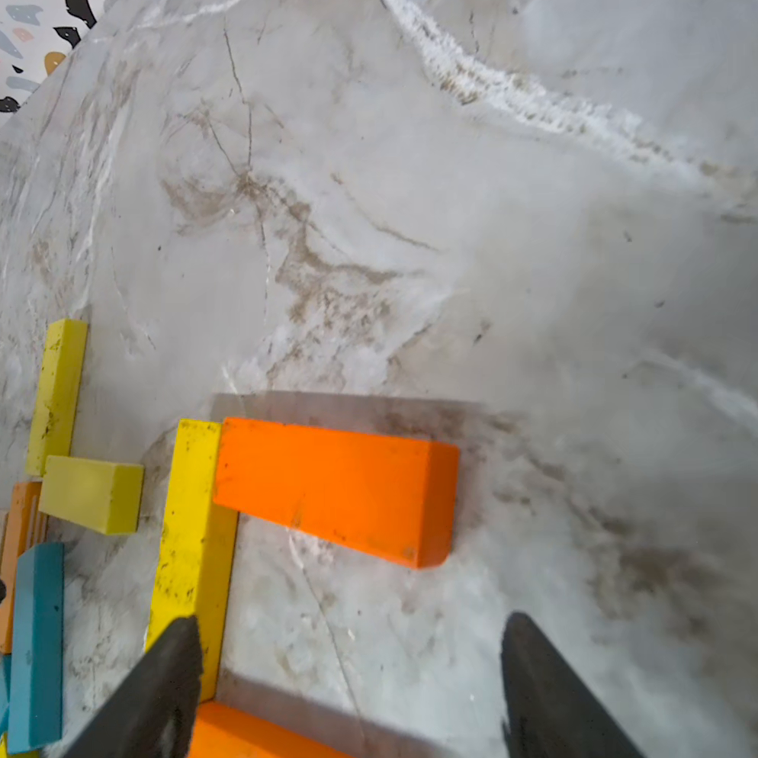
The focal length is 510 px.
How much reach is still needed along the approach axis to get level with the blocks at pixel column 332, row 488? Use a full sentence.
The approach-axis offset between the TCP and the blocks at pixel column 332, row 488 is 5.1 centimeters.

